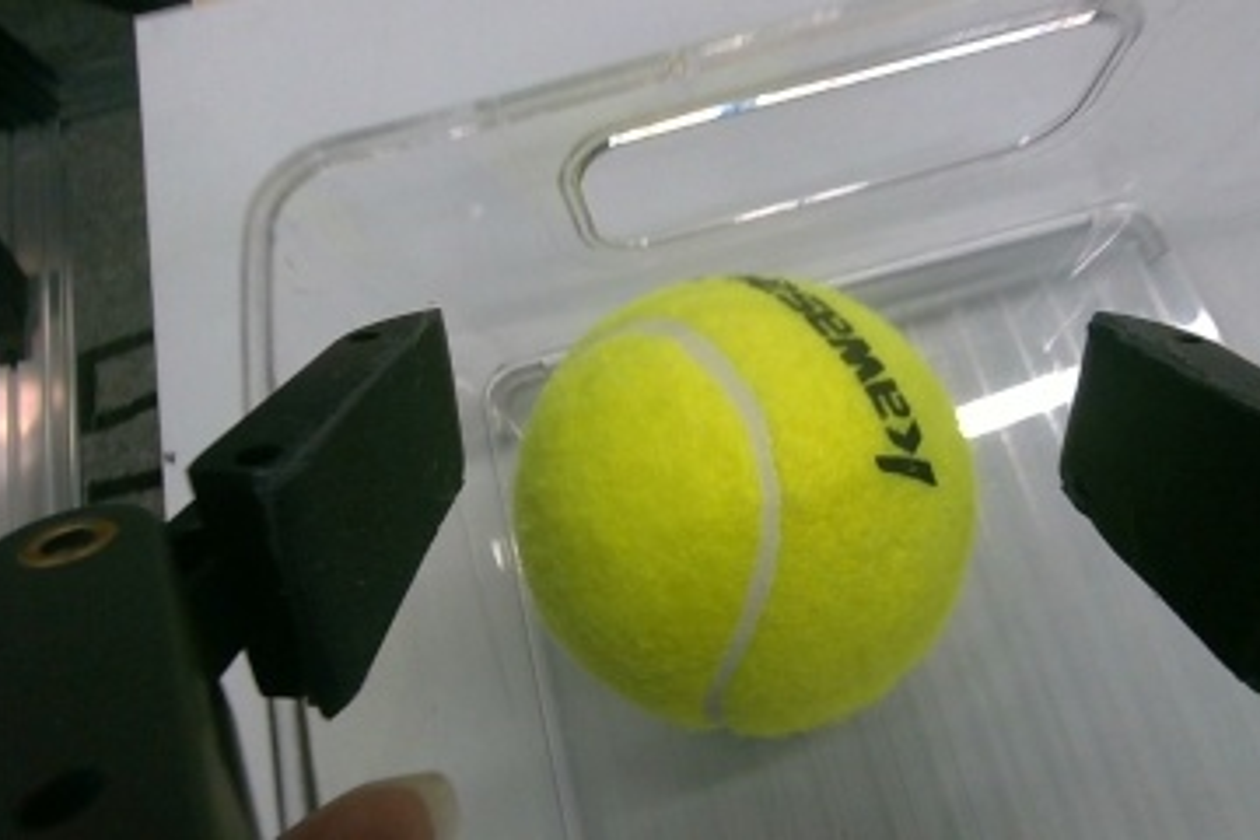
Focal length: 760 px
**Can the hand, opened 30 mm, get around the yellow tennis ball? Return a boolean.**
False

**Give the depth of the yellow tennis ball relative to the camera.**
83 mm

